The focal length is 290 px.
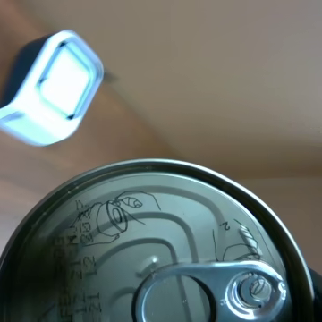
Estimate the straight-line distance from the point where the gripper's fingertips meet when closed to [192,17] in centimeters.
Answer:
37.8

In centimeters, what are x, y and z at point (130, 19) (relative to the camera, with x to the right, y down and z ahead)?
(-4.3, -19.9, 40.7)

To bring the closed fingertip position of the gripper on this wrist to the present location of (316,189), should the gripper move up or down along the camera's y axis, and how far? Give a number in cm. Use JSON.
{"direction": "down", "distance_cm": 5.8}

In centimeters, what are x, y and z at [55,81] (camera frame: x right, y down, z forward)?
(-12.4, -9.2, 33.5)

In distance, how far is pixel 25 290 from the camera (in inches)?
2.52

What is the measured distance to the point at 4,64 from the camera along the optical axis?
14.11 inches

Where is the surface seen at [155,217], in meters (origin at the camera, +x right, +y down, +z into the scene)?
(-0.001, 0.014, 0.070)

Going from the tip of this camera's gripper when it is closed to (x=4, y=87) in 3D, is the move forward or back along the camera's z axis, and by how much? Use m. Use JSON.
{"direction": "forward", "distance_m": 0.254}

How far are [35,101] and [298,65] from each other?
1.296ft

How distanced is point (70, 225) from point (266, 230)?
0.05 meters

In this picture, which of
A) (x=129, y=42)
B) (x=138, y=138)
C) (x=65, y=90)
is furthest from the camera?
(x=138, y=138)

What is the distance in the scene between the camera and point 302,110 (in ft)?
1.92

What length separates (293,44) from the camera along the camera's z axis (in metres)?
0.42

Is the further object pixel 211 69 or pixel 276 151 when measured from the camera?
pixel 276 151

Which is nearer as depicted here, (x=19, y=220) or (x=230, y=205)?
(x=230, y=205)

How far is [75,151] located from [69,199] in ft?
1.35

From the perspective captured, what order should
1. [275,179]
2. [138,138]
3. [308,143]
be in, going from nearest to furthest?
1. [138,138]
2. [308,143]
3. [275,179]

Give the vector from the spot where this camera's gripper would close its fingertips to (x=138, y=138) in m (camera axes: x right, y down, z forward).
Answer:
(-0.047, -0.083, 0.559)

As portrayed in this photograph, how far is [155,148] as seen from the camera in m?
0.72

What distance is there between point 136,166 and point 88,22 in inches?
16.26

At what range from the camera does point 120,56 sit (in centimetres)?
48.2

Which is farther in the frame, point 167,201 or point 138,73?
point 138,73

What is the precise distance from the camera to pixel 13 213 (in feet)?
1.17

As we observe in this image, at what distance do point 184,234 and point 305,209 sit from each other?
969 mm

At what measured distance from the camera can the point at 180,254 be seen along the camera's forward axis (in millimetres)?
68

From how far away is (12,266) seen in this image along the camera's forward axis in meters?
0.07
